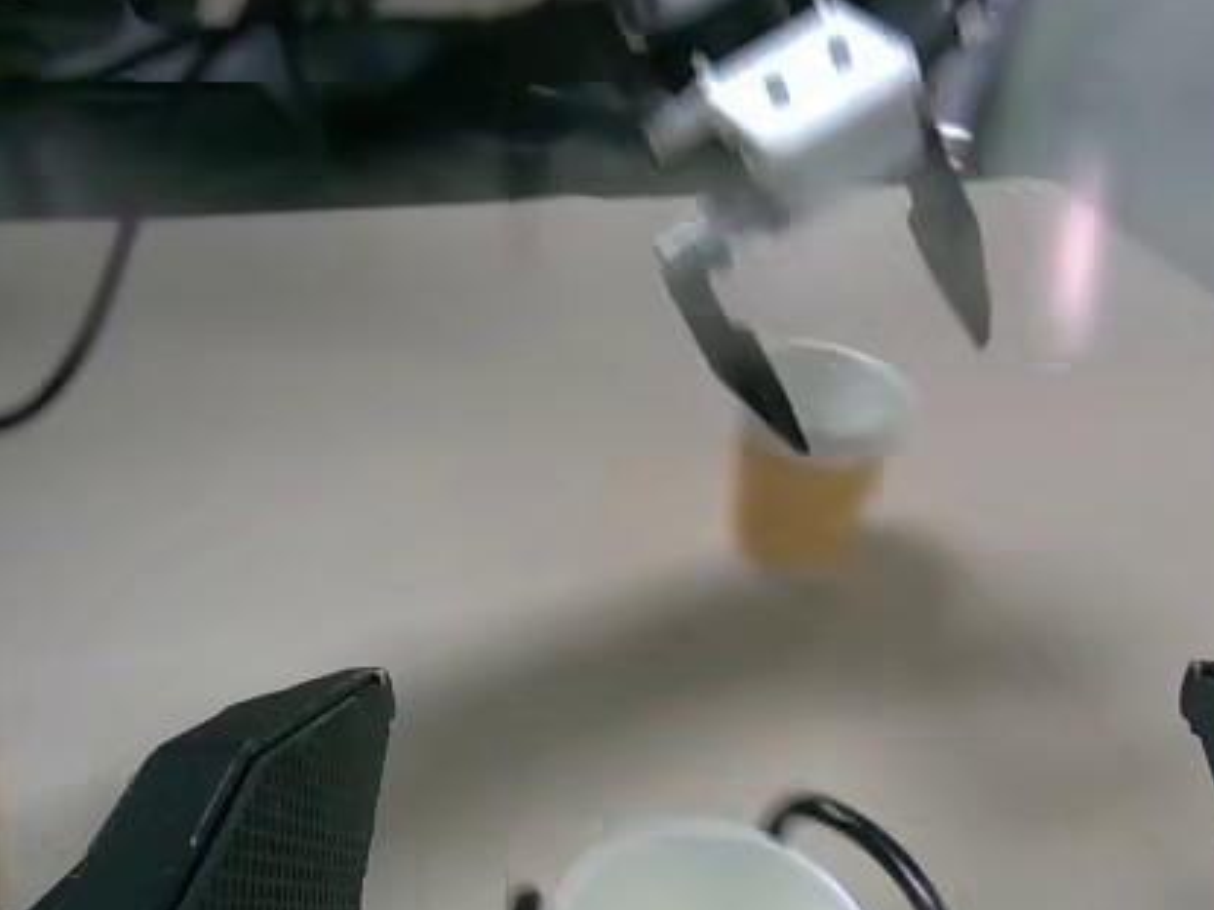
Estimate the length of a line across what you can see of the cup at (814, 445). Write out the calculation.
Real size ~ 9.7 cm
Endpoints: (764, 562), (854, 353)
Size in pixels = sqrt((854 - 764)**2 + (562 - 353)**2) = 228 px
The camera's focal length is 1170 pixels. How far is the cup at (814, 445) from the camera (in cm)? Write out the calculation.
Depth = focal length * real size / size in pixels = 1170 * 9.7 / 228 = 49.8 cm
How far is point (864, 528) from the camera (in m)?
0.541
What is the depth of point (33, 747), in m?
0.383
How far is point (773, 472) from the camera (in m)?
0.478
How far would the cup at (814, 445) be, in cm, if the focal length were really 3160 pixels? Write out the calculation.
Depth = focal length * real size / size in pixels = 3160 * 9.7 / 228 = 134.4 cm
